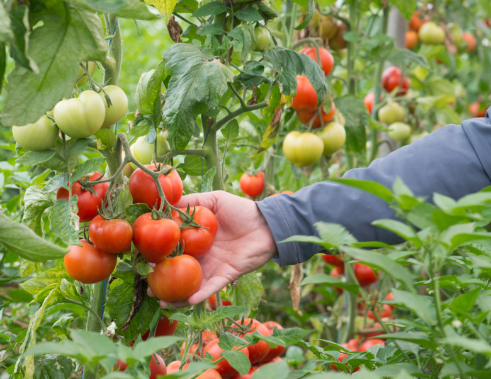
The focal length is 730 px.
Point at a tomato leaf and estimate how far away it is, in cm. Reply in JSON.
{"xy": [191, 90], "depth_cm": 94.7}
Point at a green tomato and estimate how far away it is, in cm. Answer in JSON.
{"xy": [80, 114], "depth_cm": 85.7}
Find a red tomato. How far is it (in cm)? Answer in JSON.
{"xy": [175, 278], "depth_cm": 90.1}
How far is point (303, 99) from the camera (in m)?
1.31
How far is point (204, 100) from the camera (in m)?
0.95
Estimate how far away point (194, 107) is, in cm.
95.1
